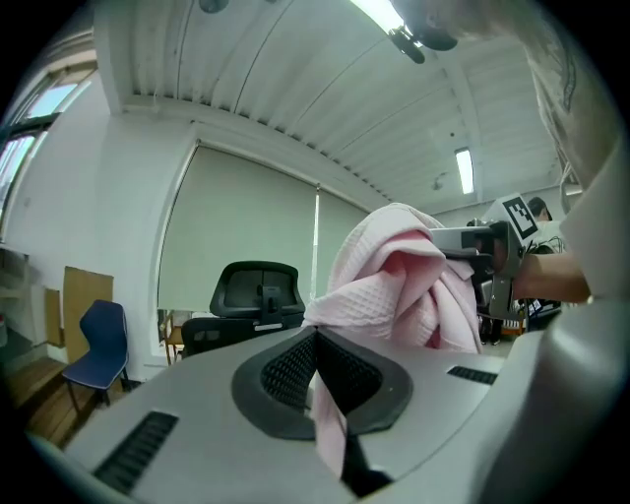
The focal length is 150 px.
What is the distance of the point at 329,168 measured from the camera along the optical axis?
7.022ft

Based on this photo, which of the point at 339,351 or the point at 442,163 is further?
the point at 442,163

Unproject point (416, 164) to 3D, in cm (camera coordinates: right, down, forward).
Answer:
(171.5, -148.0, 200.6)

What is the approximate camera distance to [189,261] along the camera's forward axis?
121.0 cm

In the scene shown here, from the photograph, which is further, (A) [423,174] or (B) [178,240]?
(A) [423,174]

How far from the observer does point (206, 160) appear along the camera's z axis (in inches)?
52.99

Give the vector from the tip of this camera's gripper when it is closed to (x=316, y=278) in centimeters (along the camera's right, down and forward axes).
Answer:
(1.0, 31.7, 199.5)

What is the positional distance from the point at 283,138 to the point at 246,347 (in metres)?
2.28

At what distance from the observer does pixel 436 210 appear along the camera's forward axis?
2937 millimetres

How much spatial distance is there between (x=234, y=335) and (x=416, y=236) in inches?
20.12

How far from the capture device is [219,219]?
142.4 cm

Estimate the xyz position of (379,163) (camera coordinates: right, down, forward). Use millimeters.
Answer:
(1068, -1474, 2145)

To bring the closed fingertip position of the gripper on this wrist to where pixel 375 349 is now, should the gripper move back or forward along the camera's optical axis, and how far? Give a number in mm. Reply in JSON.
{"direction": "back", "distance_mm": 44}

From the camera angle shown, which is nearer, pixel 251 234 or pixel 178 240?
pixel 178 240

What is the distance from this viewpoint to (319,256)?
7.113 feet

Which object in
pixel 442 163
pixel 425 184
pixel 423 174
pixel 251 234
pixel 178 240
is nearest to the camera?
pixel 178 240

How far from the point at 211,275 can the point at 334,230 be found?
183.9 centimetres

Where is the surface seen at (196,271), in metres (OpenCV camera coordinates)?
(-1.181, 0.188, 1.243)

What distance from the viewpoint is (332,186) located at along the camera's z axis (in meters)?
2.33

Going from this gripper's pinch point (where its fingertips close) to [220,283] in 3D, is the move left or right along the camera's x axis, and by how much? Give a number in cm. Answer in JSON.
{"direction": "left", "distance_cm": 32.6}

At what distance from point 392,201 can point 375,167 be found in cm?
131.2

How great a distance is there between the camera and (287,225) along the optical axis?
1.93 metres

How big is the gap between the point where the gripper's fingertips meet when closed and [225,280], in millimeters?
454

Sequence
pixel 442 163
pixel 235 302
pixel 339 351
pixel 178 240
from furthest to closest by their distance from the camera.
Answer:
pixel 442 163 > pixel 178 240 > pixel 235 302 > pixel 339 351

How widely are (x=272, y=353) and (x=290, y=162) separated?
2249 mm

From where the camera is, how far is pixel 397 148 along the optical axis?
1765mm

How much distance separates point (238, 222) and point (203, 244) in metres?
0.45
